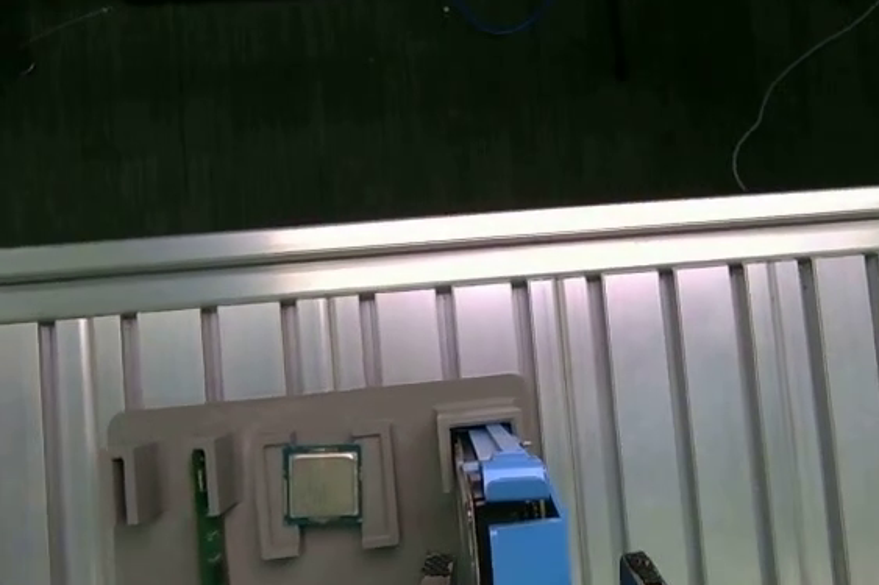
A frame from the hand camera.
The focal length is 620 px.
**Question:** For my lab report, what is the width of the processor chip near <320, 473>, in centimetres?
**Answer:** A gripper closing on the processor chip near <320, 473> needs an opening of about 3.4 centimetres.

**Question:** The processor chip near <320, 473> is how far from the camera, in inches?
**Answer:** The distance from the camera to the processor chip near <320, 473> is 11.4 inches.

